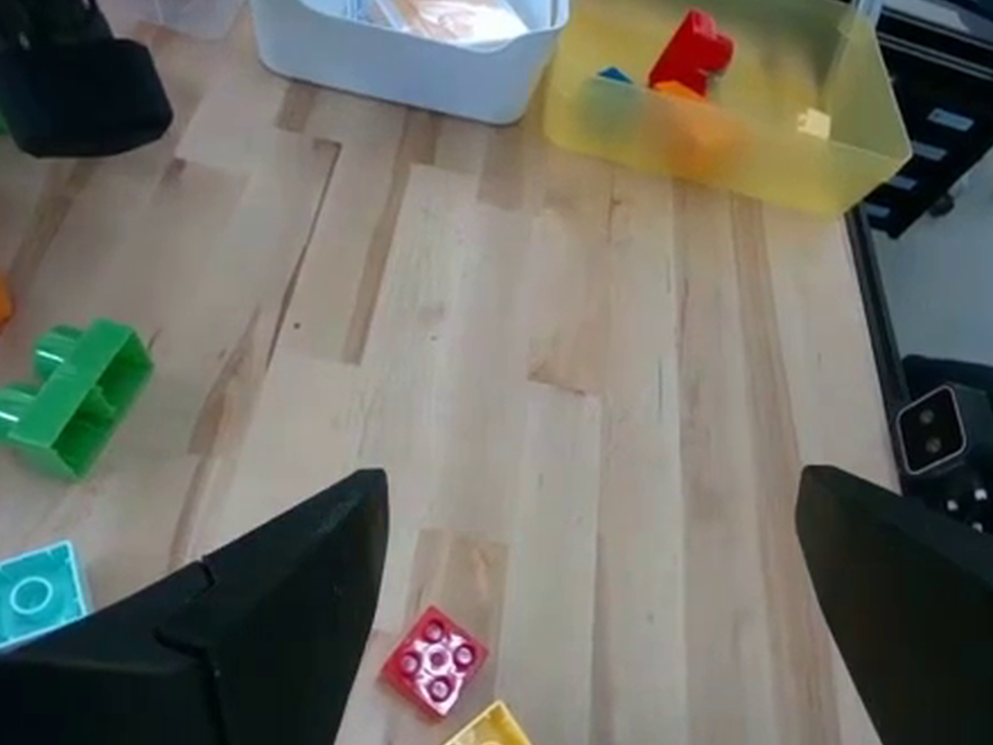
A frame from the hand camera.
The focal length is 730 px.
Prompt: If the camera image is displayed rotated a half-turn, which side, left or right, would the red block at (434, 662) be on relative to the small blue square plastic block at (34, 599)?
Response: left

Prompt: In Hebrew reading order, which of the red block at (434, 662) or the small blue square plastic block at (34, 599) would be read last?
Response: the small blue square plastic block

